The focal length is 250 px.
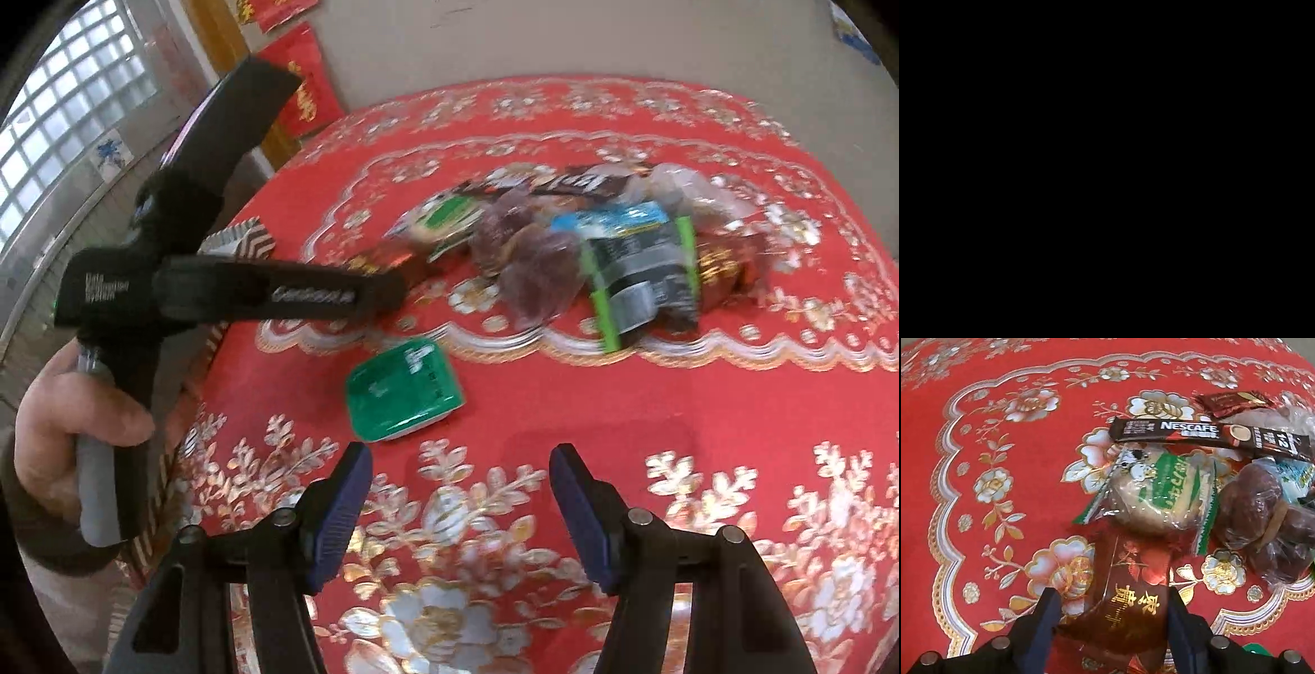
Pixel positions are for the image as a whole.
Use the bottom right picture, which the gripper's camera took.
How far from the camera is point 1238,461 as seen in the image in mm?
179

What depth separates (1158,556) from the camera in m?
0.115

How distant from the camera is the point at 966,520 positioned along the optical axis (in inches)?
5.70

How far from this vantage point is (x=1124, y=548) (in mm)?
116

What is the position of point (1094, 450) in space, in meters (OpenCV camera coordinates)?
(-0.009, -0.039, 0.174)

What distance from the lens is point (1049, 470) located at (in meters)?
0.165

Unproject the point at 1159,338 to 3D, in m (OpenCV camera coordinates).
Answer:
(0.067, -0.222, 0.279)

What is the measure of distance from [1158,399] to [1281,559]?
6.35 inches

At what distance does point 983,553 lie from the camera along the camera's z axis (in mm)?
135

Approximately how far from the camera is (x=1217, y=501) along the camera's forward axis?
0.132m

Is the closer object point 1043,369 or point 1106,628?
point 1106,628

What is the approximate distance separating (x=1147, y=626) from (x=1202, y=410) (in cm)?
18.7

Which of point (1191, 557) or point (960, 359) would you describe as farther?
point (960, 359)

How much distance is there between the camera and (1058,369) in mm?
227

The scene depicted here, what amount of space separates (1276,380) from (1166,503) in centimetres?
29.3

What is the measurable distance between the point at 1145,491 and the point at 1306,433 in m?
0.162

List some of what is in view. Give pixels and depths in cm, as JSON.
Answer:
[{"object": "brown snack packet", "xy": [1128, 608], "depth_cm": 9.7}]

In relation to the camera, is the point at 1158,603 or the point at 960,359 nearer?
the point at 1158,603
